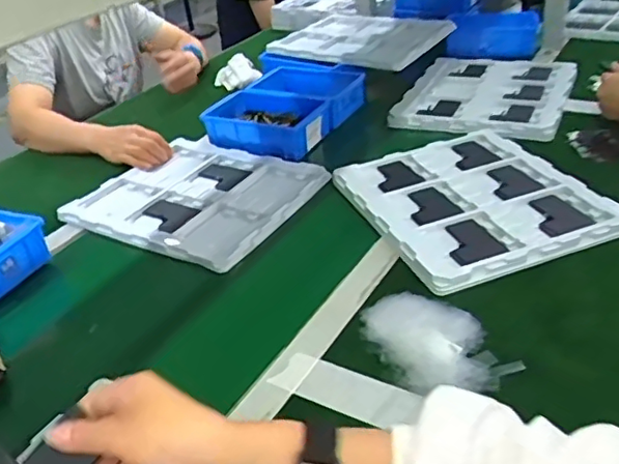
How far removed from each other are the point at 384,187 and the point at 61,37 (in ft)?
2.726

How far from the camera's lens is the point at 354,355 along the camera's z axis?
644 millimetres

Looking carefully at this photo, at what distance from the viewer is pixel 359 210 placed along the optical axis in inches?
34.50

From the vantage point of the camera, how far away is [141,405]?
40.6cm

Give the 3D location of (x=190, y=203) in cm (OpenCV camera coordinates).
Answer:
(-18.1, -4.3, 94.9)

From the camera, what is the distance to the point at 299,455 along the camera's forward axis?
15.20 inches

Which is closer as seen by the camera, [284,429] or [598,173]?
[284,429]

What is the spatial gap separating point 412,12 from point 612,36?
42.7 cm

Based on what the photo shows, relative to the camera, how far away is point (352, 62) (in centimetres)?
127.6

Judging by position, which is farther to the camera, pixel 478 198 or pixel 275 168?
pixel 275 168

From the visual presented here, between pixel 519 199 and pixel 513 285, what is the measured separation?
0.162 m

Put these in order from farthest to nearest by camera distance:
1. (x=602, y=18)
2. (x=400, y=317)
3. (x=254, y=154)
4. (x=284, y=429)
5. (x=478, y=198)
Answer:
(x=602, y=18), (x=254, y=154), (x=478, y=198), (x=400, y=317), (x=284, y=429)

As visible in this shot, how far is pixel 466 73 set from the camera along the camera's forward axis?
1.238 metres

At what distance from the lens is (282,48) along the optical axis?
129.4cm

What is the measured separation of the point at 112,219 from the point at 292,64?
1.744 ft

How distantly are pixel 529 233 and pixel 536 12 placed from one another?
0.699m

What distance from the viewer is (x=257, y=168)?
0.995 metres

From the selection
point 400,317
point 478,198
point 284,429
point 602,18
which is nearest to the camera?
point 284,429

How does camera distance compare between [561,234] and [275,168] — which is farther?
[275,168]

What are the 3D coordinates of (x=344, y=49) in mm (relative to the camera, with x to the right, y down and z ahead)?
(73, -381, 1300)

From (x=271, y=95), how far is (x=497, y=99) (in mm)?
403

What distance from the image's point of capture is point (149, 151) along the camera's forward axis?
1.044 metres

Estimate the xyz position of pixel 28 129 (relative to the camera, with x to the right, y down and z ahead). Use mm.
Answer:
(-544, -198, 1208)
